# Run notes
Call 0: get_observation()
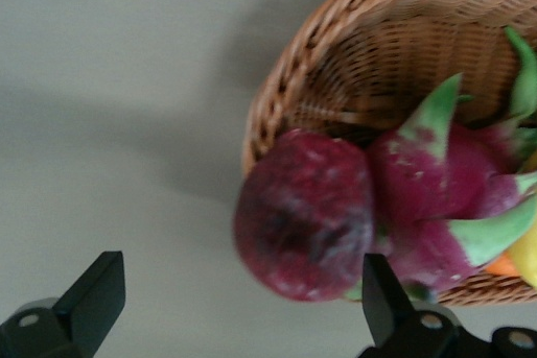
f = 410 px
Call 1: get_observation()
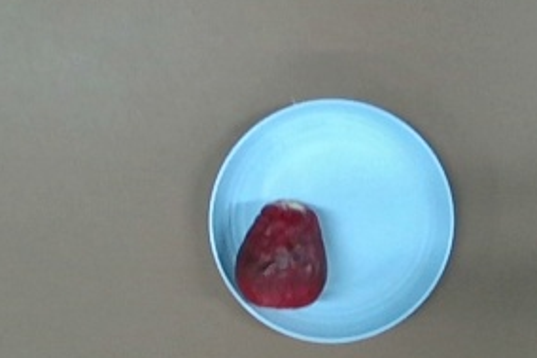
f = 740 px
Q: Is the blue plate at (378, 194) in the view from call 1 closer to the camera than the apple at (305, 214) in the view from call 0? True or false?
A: false
